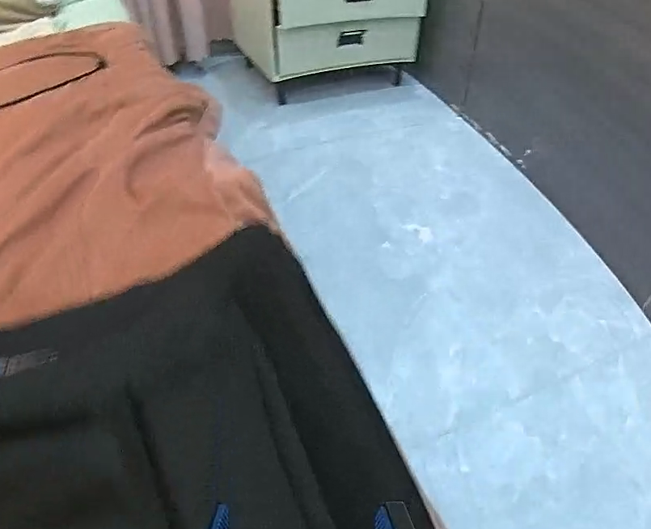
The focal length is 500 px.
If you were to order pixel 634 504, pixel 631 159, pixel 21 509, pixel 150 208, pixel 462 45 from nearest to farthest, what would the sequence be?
pixel 21 509 < pixel 150 208 < pixel 634 504 < pixel 631 159 < pixel 462 45

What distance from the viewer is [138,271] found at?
0.321 m

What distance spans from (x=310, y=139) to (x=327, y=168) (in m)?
0.143

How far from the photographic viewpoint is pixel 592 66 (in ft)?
3.360

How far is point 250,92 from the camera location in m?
1.568

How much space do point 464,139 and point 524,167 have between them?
0.617 feet

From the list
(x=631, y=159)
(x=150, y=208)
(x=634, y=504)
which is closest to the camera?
(x=150, y=208)

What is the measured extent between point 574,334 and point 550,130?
0.560m

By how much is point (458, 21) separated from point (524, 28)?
25.5 cm

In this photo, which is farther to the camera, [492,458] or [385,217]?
[385,217]

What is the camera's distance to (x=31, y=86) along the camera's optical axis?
52.4cm

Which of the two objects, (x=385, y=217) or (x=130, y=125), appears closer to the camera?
(x=130, y=125)

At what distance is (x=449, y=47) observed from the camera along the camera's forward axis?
1.450 metres

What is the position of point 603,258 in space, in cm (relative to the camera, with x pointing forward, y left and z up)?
(116.2, -70.1, 5.2)

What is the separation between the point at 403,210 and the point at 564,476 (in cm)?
67.9

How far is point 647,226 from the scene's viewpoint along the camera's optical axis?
1.027 meters

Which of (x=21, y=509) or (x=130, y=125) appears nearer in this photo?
(x=21, y=509)

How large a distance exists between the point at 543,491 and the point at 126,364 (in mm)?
773

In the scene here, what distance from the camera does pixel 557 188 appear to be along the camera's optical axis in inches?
49.84

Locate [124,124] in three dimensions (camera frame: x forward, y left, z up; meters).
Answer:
(0.451, 0.186, 0.143)

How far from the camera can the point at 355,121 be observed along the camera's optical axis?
56.66 inches

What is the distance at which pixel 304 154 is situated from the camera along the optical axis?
131.6cm

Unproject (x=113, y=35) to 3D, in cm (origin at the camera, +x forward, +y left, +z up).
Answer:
(65.3, 29.6, 35.5)
